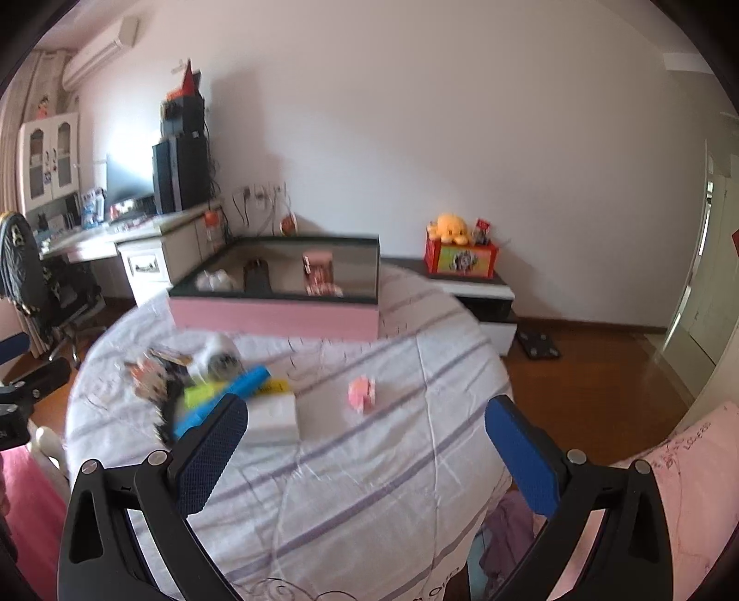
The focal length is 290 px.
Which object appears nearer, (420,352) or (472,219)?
(420,352)

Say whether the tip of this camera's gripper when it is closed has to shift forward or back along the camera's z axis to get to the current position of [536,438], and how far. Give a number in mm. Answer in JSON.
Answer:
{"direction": "back", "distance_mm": 58}

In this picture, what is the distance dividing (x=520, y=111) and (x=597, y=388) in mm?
1554

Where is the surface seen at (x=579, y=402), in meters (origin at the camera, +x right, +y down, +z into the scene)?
(1.094, 0.435, 1.094)

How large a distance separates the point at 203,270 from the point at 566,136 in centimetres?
177.3

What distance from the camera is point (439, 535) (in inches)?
5.69

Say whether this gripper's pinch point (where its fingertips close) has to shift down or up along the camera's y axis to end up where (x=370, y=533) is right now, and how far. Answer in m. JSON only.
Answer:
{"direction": "down", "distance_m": 0.103}

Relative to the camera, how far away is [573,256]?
4.555ft

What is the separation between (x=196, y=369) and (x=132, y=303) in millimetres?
2185

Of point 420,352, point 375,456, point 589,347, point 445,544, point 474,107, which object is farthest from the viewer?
point 589,347

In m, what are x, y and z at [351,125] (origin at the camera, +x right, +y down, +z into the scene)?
(-0.059, -0.910, 1.136)

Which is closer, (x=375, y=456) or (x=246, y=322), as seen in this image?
(x=375, y=456)

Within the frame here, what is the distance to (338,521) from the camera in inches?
5.99

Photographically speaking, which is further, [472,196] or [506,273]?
[506,273]

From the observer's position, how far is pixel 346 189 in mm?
1305

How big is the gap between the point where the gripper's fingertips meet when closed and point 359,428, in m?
0.110

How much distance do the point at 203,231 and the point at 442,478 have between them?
1.375 metres

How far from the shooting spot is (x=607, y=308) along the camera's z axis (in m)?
1.551

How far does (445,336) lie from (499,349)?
110.9 cm

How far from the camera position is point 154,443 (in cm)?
18.2

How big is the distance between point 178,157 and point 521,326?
2.090 m

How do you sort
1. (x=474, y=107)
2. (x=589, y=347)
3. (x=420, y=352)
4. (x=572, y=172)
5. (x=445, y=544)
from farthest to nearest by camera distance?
(x=589, y=347) → (x=572, y=172) → (x=474, y=107) → (x=420, y=352) → (x=445, y=544)

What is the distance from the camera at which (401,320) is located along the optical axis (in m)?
0.368

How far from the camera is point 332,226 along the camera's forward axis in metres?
1.403

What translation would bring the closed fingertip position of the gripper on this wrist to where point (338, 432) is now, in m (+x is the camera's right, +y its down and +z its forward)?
(-0.022, 0.058, 0.091)

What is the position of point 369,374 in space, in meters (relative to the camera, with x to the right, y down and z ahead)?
(0.005, 0.058, 0.280)

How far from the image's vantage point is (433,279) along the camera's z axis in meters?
1.233
